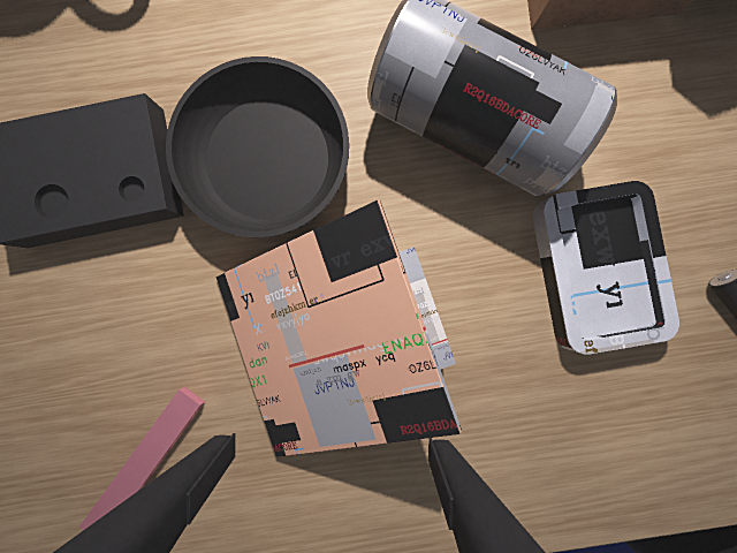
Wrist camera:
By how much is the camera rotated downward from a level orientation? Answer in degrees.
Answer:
88°
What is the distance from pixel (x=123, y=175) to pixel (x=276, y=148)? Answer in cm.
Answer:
9.3 cm
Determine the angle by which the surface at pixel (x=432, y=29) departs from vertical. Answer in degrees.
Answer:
89°
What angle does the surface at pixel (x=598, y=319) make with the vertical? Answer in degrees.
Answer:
90°
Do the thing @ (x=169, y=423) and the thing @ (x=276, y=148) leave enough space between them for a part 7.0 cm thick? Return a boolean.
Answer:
True
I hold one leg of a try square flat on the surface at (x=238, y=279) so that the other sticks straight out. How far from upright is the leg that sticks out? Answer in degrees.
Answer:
28°
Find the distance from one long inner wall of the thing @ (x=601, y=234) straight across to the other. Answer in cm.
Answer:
5.3 cm
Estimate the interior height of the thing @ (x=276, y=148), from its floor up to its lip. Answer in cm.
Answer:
2.1 cm
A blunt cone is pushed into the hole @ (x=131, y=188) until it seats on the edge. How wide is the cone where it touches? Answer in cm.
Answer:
1.6 cm
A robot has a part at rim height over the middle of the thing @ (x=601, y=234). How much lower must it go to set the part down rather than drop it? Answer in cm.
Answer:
0.8 cm
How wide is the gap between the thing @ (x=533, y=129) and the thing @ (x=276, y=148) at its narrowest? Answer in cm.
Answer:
1.7 cm
